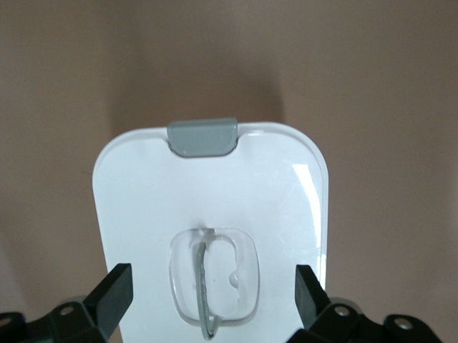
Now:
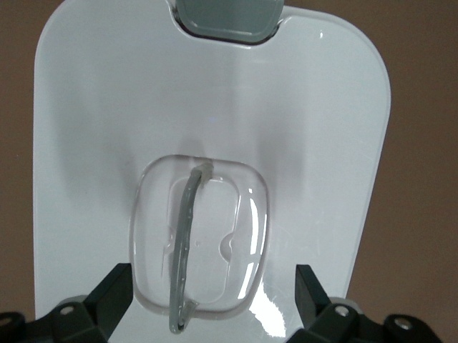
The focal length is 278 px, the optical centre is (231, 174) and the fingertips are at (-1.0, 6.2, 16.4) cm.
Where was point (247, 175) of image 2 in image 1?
[238, 234]
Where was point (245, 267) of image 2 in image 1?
[249, 290]
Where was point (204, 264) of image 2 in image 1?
[221, 292]
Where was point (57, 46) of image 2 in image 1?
[103, 180]
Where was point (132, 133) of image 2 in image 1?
[159, 221]
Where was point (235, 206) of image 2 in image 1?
[233, 254]
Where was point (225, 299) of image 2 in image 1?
[239, 312]
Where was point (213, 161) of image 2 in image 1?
[214, 229]
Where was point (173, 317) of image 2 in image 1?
[203, 327]
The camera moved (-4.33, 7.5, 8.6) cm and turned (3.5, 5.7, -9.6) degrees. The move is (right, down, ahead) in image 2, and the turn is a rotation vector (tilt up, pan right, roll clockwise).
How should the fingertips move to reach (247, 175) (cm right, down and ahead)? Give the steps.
Same point in image 1: (238, 234)
Lens distortion: small
Without the rotation = (238, 234) rotated by (-3.5, -5.7, 9.6) degrees = (199, 250)
Parallax in y = 250 − 175 = 75 px
Pixels from centre = 250 − 174 = 76 px
Depth = (focal length × move down − pixels from centre × move ahead) / parallax = (278 × 7.5 − 76 × 8.6) / 75 = (2085 − 653.6) / 75 = 1431.4 / 75 = 19.1 cm
Right of the camera = (x − centre x) × depth / focal length = (247 − 231) × 19.1 / 278 = 1.1 cm
Down from the camera = (y − centre y) × depth / focal length = (175 − 174) × 19.1 / 278 = 0.1 cm
Offset = (right, down, depth) − fingertips = (1.1, 0.1, 19.1) − (-1.0, 6.2, 16.4) = (2.1, -6.1, 2.7) cm
Between the fingers? no
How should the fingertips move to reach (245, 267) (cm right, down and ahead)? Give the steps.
Same point in image 1: (249, 290)
Lens distortion: small
Without the rotation = (249, 290) rotated by (-3.5, -5.7, 9.6) degrees = (200, 310)
Parallax in x = 200 − 245 = -45 px
Pixels from centre = 200 − 231 = -31 px
Depth = (focal length × move right − pixels from centre × move ahead) / parallax = (278 × (-4.33) − (-31) × 8.6) / (-45) = (-1203.74 − (-266.6)) / (-45) = -937.14 / (-45) = 20.8 cm
Right of the camera = (x − centre x) × depth / focal length = (245 − 231) × 20.8 / 278 = 1.0 cm
Down from the camera = (y − centre y) × depth / focal length = (267 − 174) × 20.8 / 278 = 7.0 cm
Offset = (right, down, depth) − fingertips = (1.0, 7.0, 20.8) − (-1.0, 6.2, 16.4) = (2.0, 0.8, 4.4) cm
Between the fingers? no
